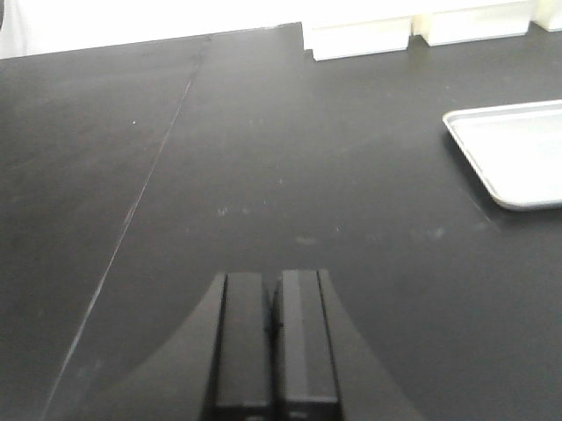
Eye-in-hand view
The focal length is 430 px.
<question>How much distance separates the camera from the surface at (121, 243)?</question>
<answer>34.8 cm</answer>
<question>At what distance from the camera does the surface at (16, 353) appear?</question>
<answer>27.6 cm</answer>
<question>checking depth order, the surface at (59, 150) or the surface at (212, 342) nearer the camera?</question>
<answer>the surface at (212, 342)</answer>
